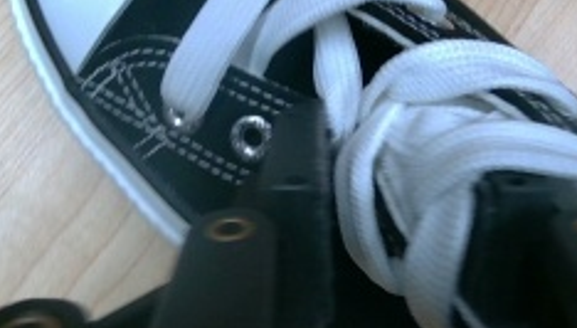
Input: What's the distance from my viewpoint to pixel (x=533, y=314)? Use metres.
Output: 0.080
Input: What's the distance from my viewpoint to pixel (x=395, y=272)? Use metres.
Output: 0.099
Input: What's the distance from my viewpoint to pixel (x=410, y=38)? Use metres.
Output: 0.120
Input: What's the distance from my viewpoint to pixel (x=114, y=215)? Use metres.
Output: 0.155
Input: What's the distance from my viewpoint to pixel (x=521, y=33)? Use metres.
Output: 0.154
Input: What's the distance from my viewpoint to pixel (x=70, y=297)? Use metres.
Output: 0.154
